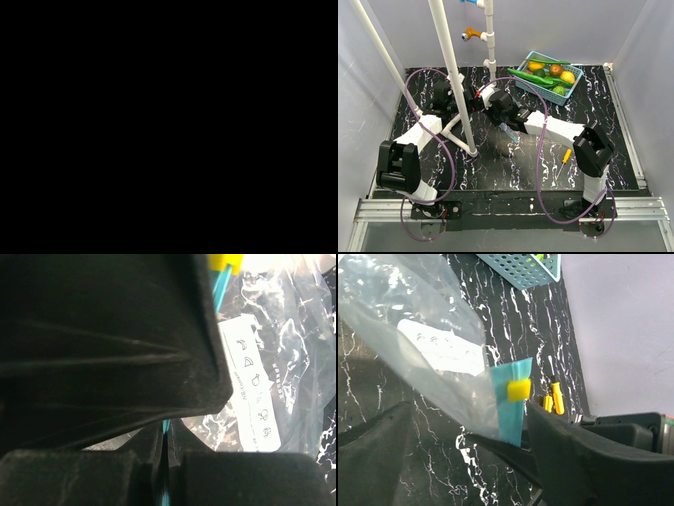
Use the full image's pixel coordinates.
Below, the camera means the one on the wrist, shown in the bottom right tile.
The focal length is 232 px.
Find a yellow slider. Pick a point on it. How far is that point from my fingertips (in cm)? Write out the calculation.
Where the fingertips would meet: pixel (468, 408), depth ≈ 14.9 cm
Yellow slider: pixel (518, 390), depth ≈ 15.4 cm
Forward = object depth − fingertip depth = 15.4 − 14.9 = 0.5 cm
Right of the fingertips ≈ 3.3 cm
Down from the fingertips ≈ -1.1 cm
Total distance = √(forward² + right² + down²) = √(0.5² + 3.3² + (-1.1)²) = 3.5 cm
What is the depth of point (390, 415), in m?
0.118
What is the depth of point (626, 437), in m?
0.120
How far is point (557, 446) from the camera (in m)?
0.101
